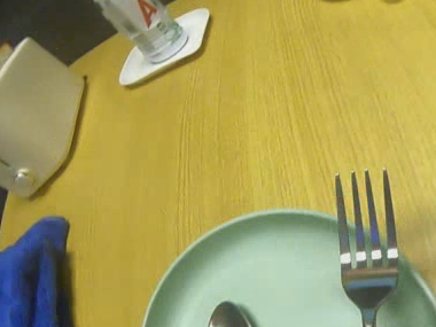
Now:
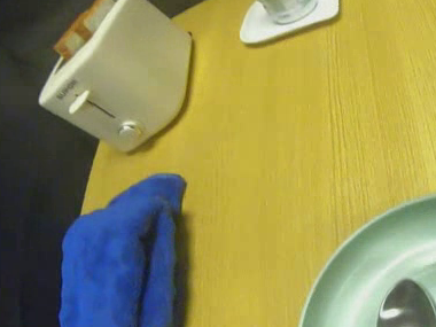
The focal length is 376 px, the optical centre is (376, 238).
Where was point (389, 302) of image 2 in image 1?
[210, 324]
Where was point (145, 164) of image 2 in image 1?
[40, 208]
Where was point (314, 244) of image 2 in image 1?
[161, 273]
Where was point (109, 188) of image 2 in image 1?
[13, 233]
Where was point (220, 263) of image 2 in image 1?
[94, 296]
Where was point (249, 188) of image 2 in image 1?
[114, 224]
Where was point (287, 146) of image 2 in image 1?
[143, 181]
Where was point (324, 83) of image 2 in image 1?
[178, 117]
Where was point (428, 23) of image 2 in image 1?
[276, 47]
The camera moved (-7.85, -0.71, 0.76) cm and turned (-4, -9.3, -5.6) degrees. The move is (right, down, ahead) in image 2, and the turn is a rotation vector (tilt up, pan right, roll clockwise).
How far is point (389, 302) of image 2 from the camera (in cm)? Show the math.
Same point in image 1: (210, 324)
Lens distortion: too large to triangulate
Depth by eye: about 23.2 cm
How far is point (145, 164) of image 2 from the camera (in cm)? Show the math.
Same point in image 1: (40, 208)
Lens distortion: too large to triangulate
Depth by eye: about 37.7 cm
